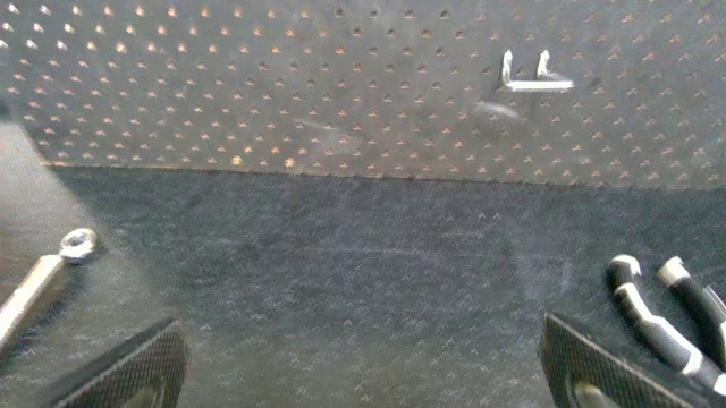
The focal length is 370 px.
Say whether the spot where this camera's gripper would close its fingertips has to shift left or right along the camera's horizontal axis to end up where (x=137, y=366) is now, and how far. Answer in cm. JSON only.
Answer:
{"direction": "left", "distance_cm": 4.8}

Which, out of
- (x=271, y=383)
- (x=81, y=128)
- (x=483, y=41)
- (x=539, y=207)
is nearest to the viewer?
(x=271, y=383)

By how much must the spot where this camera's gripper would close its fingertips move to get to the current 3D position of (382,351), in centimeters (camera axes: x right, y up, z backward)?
(1.7, -5.5, -13.1)

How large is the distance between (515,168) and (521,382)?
0.194 metres

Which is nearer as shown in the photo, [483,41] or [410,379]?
[410,379]

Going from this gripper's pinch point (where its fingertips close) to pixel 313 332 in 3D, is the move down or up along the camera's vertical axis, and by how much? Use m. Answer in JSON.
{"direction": "down", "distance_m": 0.047}

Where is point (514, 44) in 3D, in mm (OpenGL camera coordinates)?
(120, 121, -276)

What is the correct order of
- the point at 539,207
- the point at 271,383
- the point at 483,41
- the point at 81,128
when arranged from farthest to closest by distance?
the point at 81,128 → the point at 539,207 → the point at 483,41 → the point at 271,383

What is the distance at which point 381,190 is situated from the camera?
34.0 centimetres

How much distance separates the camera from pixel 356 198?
0.332m

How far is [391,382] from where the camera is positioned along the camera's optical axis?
0.702 feet

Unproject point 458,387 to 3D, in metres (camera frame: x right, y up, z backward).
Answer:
(0.060, -0.105, -0.211)

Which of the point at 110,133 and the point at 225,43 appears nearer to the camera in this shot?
the point at 225,43

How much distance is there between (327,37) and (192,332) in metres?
0.233

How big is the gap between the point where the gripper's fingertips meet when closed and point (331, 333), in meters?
0.149

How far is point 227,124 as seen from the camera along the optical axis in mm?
334

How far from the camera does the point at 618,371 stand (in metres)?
0.068

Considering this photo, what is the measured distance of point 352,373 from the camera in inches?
8.58

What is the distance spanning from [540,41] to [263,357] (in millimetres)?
296

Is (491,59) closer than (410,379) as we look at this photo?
No

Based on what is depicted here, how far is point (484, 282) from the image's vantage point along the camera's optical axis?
0.867 ft

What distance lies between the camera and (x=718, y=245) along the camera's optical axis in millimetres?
288

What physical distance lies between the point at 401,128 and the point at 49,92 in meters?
0.317

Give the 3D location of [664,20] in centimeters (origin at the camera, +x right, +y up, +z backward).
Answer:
(22.0, 13.1, -25.9)

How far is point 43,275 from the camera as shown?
0.261 metres

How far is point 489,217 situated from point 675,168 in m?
0.179

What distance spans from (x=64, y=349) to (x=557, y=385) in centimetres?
27.7
